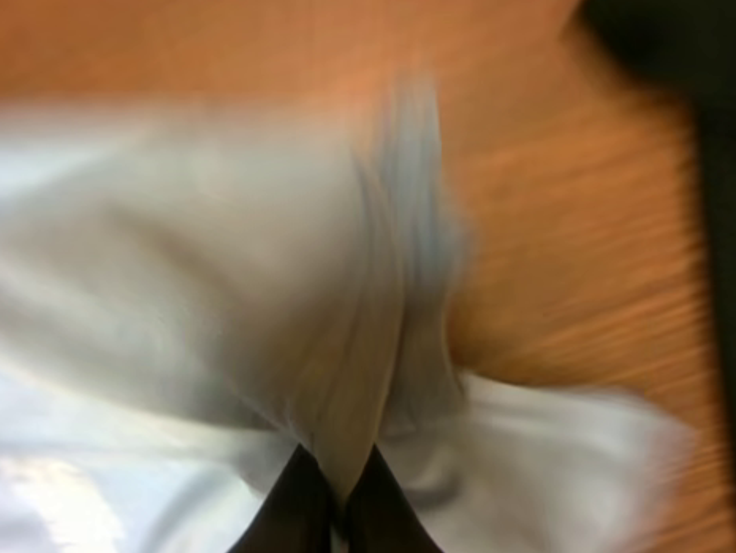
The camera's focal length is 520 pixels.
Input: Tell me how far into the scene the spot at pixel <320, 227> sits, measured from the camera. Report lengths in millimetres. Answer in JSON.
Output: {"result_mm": 206}
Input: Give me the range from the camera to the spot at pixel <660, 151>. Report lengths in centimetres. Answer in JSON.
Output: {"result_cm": 21}
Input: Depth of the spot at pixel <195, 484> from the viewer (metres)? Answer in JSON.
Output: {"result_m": 0.21}
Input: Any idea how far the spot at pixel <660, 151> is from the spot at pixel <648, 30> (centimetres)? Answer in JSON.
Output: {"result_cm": 5}
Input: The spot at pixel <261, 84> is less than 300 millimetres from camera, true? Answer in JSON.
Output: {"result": true}
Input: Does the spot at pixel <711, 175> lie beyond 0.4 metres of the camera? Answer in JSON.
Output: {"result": false}
